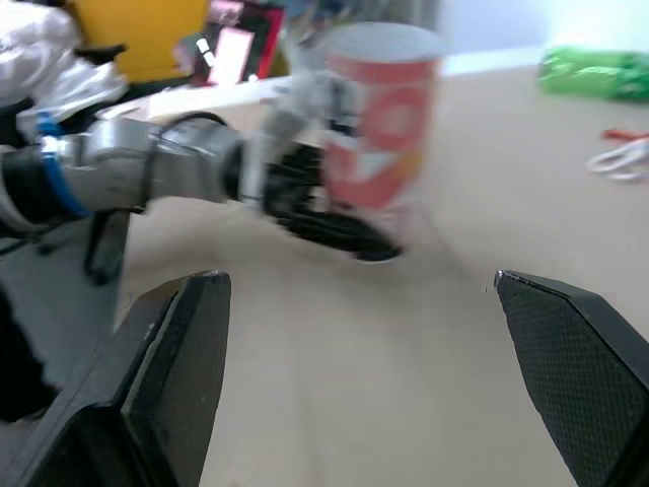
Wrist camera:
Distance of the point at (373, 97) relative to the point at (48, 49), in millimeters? About 1212 millimeters.
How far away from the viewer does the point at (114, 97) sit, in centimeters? 110.5 centimeters, roughly.
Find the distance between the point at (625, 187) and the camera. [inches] It's 15.1 inches away.
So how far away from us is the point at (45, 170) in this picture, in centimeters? Its depth is about 29.3 centimeters.
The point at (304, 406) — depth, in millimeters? Somewhere near 228 millimeters.
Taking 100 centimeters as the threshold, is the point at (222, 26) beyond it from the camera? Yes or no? No.
